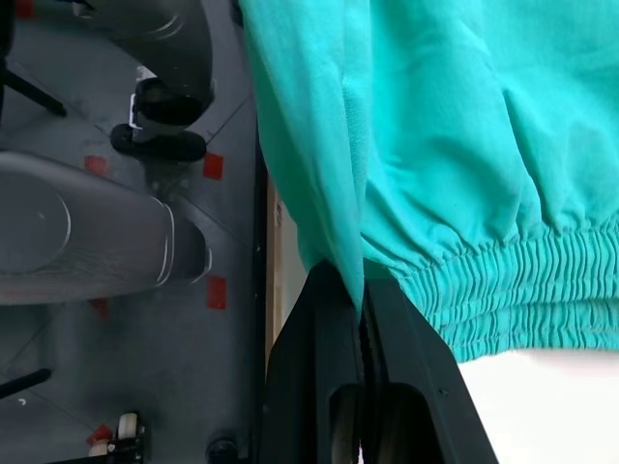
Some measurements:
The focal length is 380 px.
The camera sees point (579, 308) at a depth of 0.123 meters.
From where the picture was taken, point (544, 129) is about 0.115 meters away.
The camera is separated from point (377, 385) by 0.063 meters.
